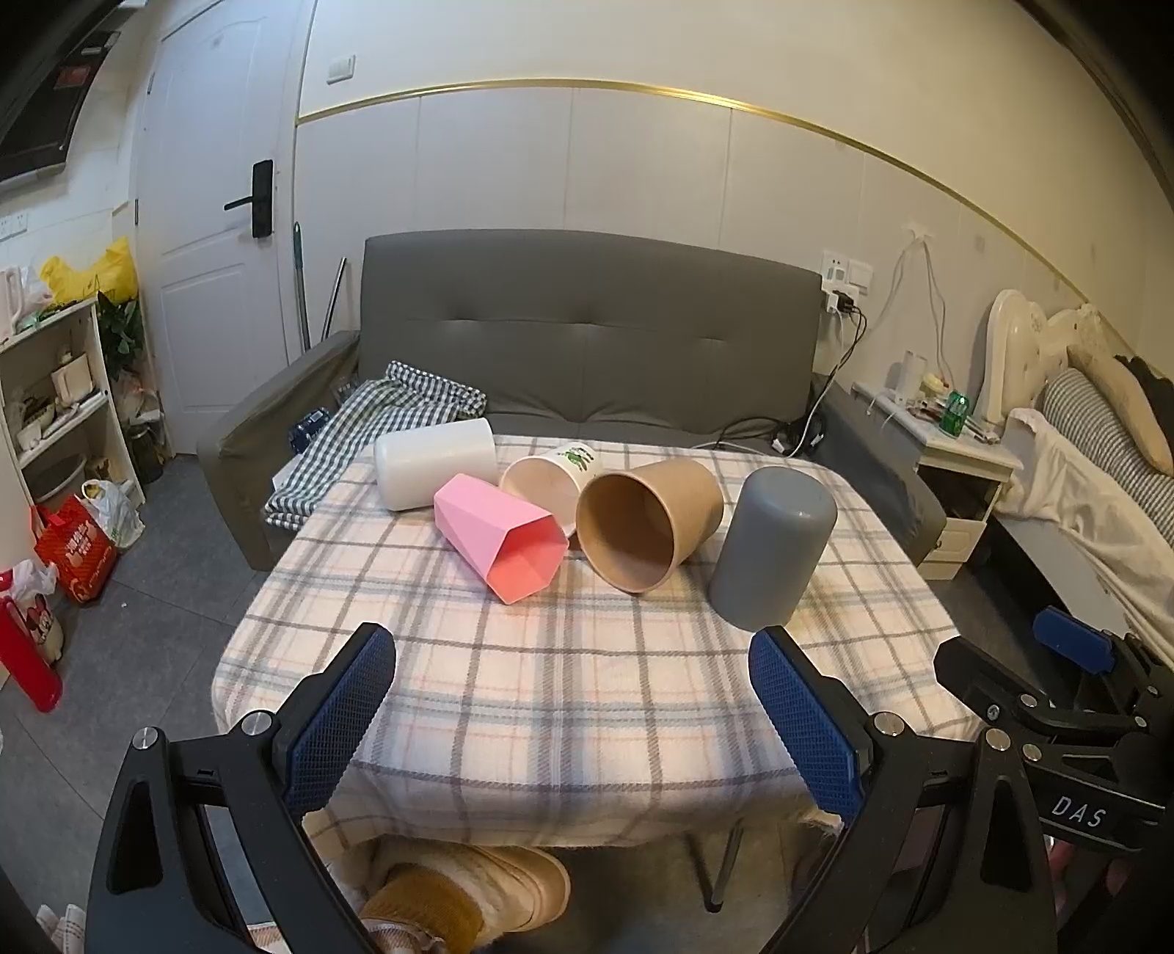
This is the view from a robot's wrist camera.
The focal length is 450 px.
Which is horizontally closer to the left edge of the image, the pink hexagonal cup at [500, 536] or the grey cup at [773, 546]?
The pink hexagonal cup
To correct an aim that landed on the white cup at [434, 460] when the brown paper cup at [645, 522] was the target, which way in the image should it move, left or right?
Right
